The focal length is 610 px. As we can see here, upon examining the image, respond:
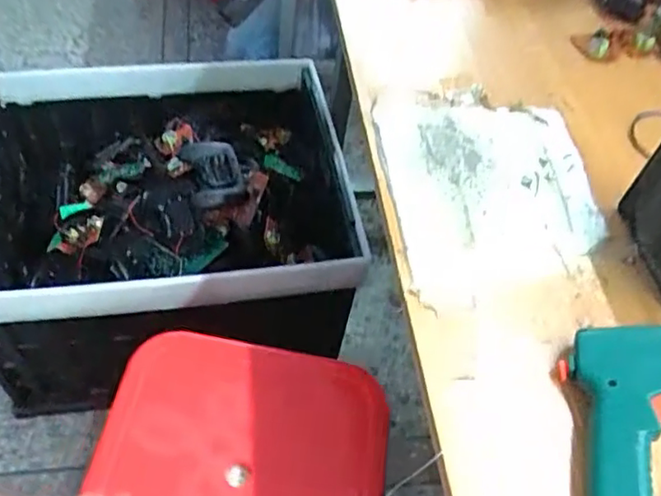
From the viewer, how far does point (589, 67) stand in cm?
83.3

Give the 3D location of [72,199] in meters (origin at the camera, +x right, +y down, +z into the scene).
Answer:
(-0.487, -0.091, 1.118)

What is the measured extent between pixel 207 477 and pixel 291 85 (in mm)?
820

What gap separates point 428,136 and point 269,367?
0.305 metres

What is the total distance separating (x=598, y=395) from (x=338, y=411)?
0.286 metres

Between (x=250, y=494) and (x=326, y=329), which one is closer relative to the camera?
(x=250, y=494)

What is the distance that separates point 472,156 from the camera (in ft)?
2.091

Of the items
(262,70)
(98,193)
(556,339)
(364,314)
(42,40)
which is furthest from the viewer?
(42,40)

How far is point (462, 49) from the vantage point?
3.241 feet

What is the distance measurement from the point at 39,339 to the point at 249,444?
1.647 feet

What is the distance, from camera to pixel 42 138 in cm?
113.7

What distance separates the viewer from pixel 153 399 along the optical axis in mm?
678

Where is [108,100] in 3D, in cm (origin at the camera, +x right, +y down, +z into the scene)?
(-44.2, -29.4, 118.4)

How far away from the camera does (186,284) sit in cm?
88.3

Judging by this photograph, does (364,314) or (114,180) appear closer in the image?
(114,180)

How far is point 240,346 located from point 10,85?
30.26 inches

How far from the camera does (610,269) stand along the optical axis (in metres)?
0.566

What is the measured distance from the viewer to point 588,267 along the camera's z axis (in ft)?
1.841

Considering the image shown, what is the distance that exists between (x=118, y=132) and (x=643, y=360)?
101.1 cm

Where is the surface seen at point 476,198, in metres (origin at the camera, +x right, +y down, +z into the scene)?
(0.138, -0.047, 0.599)

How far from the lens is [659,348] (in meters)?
0.467

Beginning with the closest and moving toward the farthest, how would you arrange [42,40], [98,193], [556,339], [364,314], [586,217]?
[556,339], [586,217], [98,193], [364,314], [42,40]
